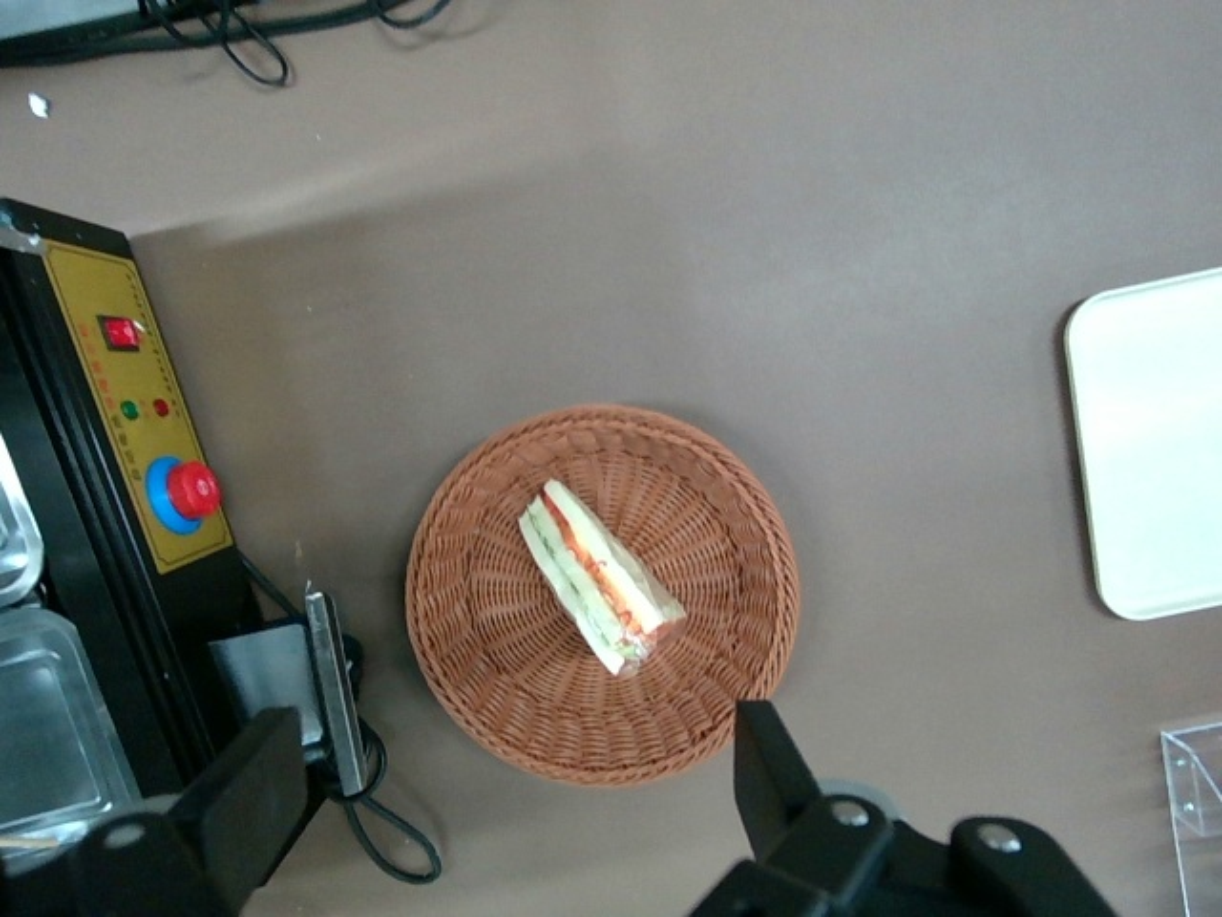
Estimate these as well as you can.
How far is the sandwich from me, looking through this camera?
50.5 cm or so.
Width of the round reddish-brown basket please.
Roughly 29.3 cm.
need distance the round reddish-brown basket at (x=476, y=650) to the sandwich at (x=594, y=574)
Best guess: 15.4 cm.
